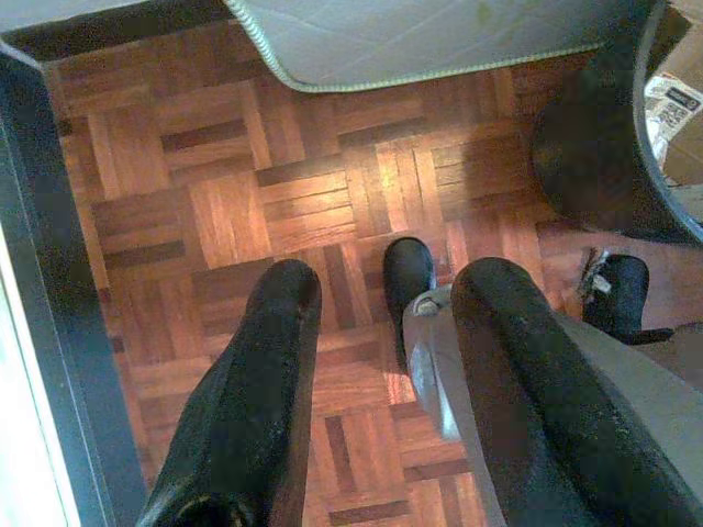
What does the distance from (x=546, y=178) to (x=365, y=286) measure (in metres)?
0.282

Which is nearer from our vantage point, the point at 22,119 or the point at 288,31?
the point at 288,31

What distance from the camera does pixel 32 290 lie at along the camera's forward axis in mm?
558

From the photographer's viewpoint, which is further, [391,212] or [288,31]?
[391,212]

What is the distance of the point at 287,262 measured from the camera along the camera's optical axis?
9.6 centimetres

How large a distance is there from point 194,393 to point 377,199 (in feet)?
1.879

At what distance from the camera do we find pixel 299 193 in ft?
2.059

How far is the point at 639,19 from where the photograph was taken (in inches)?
13.59

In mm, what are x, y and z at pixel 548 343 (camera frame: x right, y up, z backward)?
(31, -12, -69)

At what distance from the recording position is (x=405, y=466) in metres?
0.662

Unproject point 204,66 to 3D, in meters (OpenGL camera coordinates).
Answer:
(-0.203, 0.272, -0.608)

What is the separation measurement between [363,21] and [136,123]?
0.390 metres

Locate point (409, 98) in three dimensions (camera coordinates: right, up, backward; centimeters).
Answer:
(7.6, 22.6, -60.3)

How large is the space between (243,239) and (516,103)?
1.383 ft

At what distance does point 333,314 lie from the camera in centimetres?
64.4

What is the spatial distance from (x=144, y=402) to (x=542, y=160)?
66.0cm

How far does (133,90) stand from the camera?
24.26 inches

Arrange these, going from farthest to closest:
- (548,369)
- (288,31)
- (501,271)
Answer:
(288,31), (501,271), (548,369)

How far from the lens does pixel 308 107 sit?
0.610 metres

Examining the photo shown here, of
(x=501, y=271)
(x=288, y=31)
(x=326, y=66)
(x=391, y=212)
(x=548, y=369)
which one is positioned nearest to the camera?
(x=548, y=369)

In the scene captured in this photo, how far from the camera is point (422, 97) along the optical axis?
0.602 metres

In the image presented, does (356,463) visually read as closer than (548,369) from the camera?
No

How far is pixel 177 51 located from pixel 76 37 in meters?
0.127
